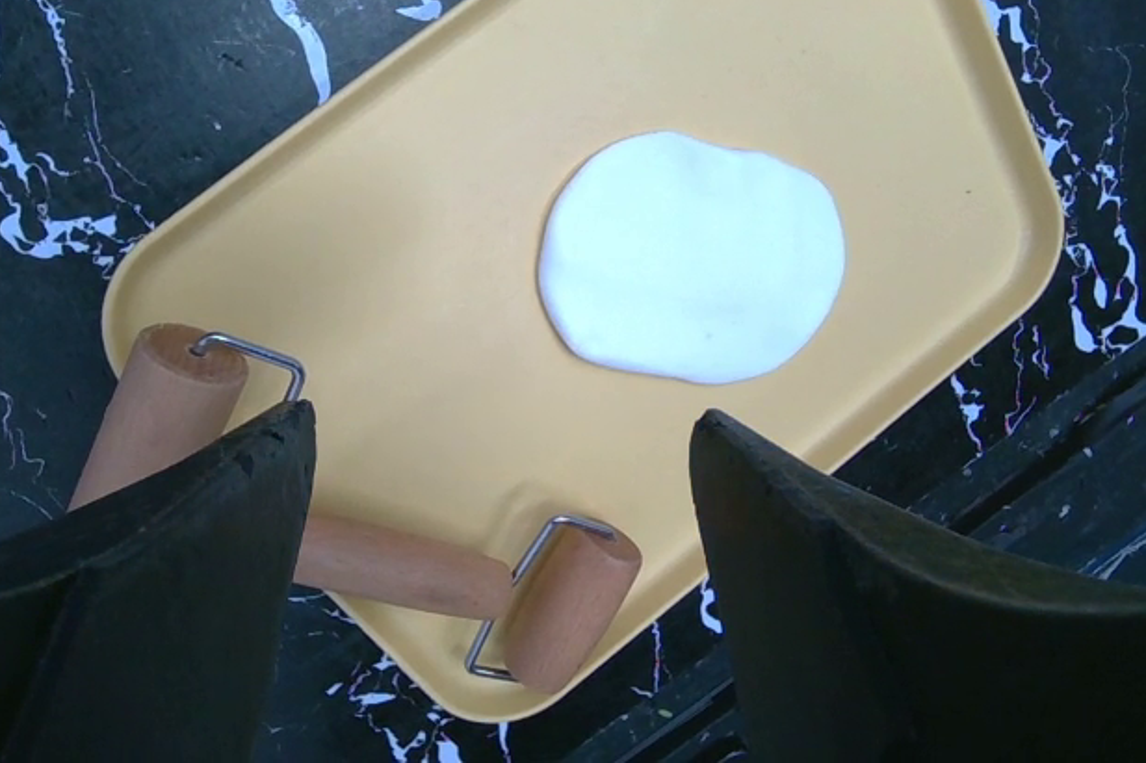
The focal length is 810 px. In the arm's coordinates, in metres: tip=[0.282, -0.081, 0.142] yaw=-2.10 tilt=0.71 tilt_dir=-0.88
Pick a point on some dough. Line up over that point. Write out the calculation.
Dough: at (691, 242)
Going straight down, the gripper lands at: (399, 302)
Offset right in the picture ≈ 0.102 m
Offset up in the picture ≈ 0.017 m
Picture right, in the arm's axes = (cos(yaw), sin(yaw)) = (cos(-2.10), sin(-2.10)) = (-0.505, -0.863)
Picture up, in the arm's axes = (-sin(yaw), cos(yaw)) = (0.863, -0.505)
Move = offset right × picture right + offset up × picture up = 0.102 × (-0.505, -0.863) + 0.017 × (0.863, -0.505) = (-0.037, -0.097) m
New position = tip + move = (0.282, -0.081) + (-0.037, -0.097) = (0.245, -0.178) m
Distance to move = √((-0.037)² + (-0.097)²) = 0.104 m
Lined up before moving (within 0.02 m)? 0.104 ≥ 0.02, so no
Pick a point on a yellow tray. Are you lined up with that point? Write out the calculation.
Yellow tray: at (742, 12)
Going straight down, the gripper lands at: (399, 302)
Offset right in the picture ≈ 0.118 m
Offset up in the picture ≈ 0.095 m
Picture right, in the arm's axes = (cos(yaw), sin(yaw)) = (cos(-2.10), sin(-2.10)) = (-0.505, -0.863)
Picture up, in the arm's axes = (-sin(yaw), cos(yaw)) = (0.863, -0.505)
Move = offset right × picture right + offset up × picture up = 0.118 × (-0.505, -0.863) + 0.095 × (0.863, -0.505) = (0.022, -0.150) m
New position = tip + move = (0.282, -0.081) + (0.022, -0.150) = (0.304, -0.231) m
Distance to move = √(0.022² + (-0.150)²) = 0.152 m
Lined up (within 0.02 m)? 0.152 ≥ 0.02, so no
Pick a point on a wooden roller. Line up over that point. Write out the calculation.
Wooden roller: at (364, 559)
Going straight down, the gripper lands at: (399, 302)
Offset right in the picture ≈ -0.017 m
Offset up in the picture ≈ -0.075 m
Picture right, in the arm's axes = (cos(yaw), sin(yaw)) = (cos(-2.10), sin(-2.10)) = (-0.505, -0.863)
Picture up, in the arm's axes = (-sin(yaw), cos(yaw)) = (0.863, -0.505)
Move = offset right × picture right + offset up × picture up = -0.017 × (-0.505, -0.863) + (-0.075) × (0.863, -0.505) = (-0.056, 0.053) m
New position = tip + move = (0.282, -0.081) + (-0.056, 0.053) = (0.226, -0.028) m
Distance to move = √((-0.056)² + 0.053²) = 0.077 m
Lined up before moving (within 0.02 m)? 0.077 ≥ 0.02, so no
